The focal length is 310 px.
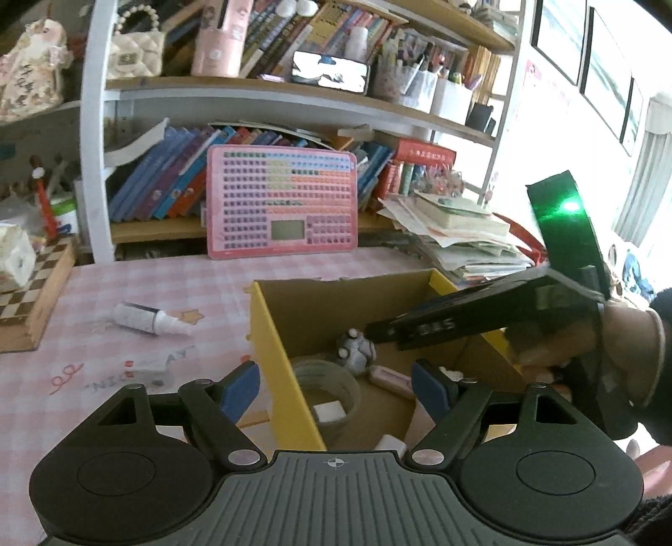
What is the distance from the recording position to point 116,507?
0.119 feet

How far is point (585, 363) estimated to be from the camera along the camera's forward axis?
0.139 meters

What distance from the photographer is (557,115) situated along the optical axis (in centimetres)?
112.9

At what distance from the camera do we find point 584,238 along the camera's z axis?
0.122 m

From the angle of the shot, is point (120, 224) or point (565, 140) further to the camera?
point (565, 140)

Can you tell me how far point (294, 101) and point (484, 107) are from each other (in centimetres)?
47.8

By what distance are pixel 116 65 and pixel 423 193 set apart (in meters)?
0.756

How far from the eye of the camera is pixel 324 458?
60mm

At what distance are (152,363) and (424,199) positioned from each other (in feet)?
2.161

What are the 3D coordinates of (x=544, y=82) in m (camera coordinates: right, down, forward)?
(0.967, -0.975, 0.982)

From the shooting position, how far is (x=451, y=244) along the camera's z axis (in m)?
0.584

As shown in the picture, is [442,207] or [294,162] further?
[442,207]

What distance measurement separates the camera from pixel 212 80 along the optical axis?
15.93 inches

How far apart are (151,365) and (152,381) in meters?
0.020

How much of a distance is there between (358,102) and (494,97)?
43.9cm

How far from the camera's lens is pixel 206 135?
1.700ft

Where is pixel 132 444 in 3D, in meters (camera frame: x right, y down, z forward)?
(-0.048, 0.036, 0.056)

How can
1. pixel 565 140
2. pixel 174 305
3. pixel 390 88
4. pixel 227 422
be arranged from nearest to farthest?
pixel 227 422 < pixel 174 305 < pixel 390 88 < pixel 565 140

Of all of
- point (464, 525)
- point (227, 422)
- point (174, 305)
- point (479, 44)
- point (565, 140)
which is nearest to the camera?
point (464, 525)

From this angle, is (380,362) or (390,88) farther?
(390,88)

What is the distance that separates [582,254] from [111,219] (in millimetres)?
712

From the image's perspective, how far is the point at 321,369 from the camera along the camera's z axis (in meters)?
0.330

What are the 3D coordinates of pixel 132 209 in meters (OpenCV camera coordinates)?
(-0.415, -0.163, 0.522)
